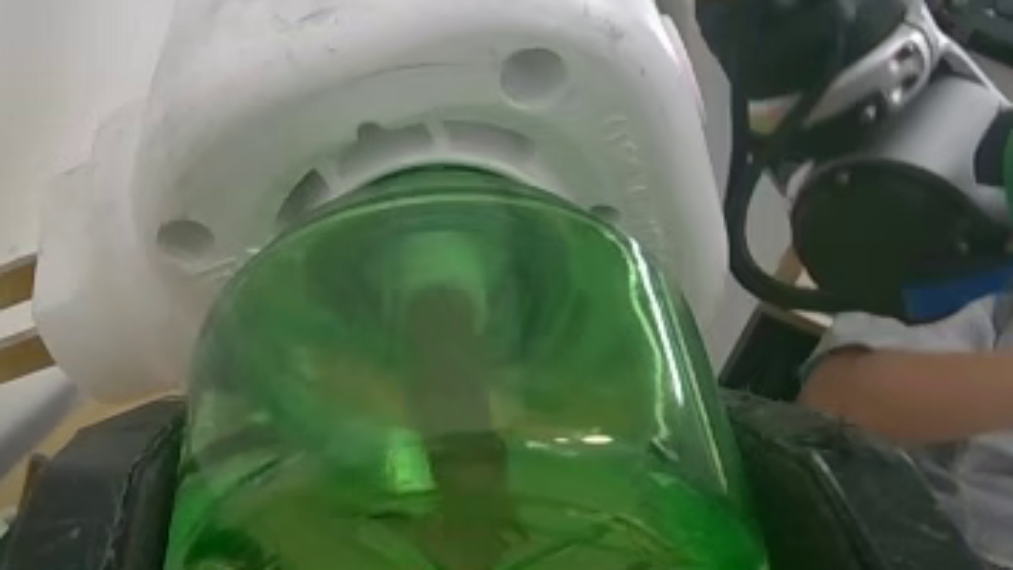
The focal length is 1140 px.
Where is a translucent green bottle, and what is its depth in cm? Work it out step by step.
Position in the image: (462, 548)
Edges: (170, 556), (718, 399)
Size in pixels = sqrt((718 - 170)**2 + (556 - 399)**2) = 570 px
Actual size ~ 3.8 cm
Distance = focal length * actual size / size in pixels = 1140 * 3.8 / 570 = 7.6 cm
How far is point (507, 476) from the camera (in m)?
0.07
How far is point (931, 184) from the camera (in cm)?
32.2
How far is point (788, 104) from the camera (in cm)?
32.9
